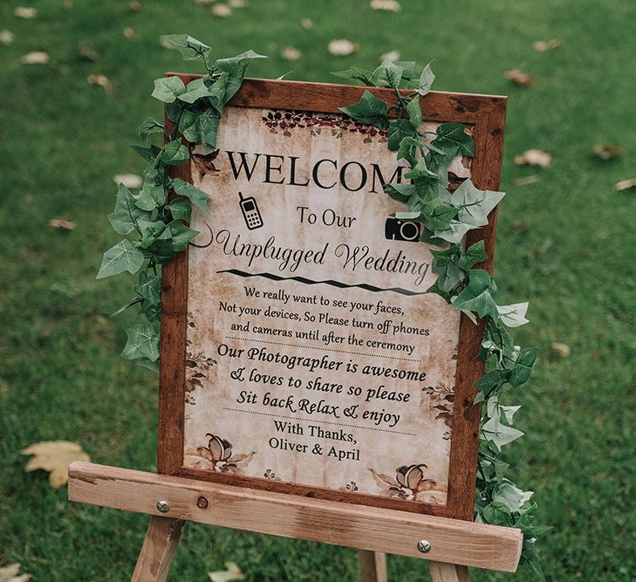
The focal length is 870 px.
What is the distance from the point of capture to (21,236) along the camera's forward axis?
3854 mm

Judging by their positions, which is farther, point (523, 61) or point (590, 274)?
point (523, 61)

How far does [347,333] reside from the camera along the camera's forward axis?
4.74 ft

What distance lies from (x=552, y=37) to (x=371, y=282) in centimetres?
418

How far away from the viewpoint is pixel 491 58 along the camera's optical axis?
15.8 ft

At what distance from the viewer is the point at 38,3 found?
593 cm

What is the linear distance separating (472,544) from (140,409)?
1.71 metres

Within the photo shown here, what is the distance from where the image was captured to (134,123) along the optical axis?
4.55 m

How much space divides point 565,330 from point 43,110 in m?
3.10

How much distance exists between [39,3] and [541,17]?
3342mm

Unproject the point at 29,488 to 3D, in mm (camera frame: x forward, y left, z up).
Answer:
(2590, 863, -589)

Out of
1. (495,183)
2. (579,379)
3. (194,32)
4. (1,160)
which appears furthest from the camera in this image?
(194,32)

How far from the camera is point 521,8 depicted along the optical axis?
5398 mm

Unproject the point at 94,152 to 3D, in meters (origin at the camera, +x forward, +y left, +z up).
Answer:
(4.41, 1.14, 0.71)

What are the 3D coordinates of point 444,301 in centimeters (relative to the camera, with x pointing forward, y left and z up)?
(140, -20, -2)

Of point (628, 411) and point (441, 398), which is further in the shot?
point (628, 411)

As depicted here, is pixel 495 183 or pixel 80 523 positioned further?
pixel 80 523

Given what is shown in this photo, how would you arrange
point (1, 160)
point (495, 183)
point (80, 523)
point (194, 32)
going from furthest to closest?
point (194, 32) → point (1, 160) → point (80, 523) → point (495, 183)

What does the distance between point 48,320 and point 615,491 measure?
215 centimetres

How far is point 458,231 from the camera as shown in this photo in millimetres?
1320

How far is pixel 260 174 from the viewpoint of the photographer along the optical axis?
142cm

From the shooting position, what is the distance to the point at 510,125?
432 cm

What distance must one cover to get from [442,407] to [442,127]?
45cm
